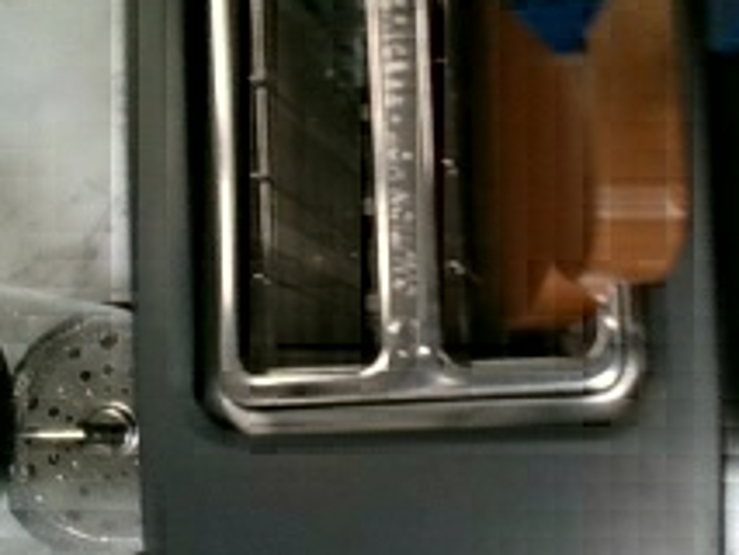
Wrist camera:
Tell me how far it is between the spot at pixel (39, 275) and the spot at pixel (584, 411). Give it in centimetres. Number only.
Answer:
31.2
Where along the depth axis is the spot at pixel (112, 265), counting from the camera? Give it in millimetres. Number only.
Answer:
467
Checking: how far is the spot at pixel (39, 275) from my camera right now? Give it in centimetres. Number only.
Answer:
47.6
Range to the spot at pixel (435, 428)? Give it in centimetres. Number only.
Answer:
23.9
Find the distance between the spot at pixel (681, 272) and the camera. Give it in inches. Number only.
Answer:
8.7
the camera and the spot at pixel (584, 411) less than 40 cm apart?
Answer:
Yes
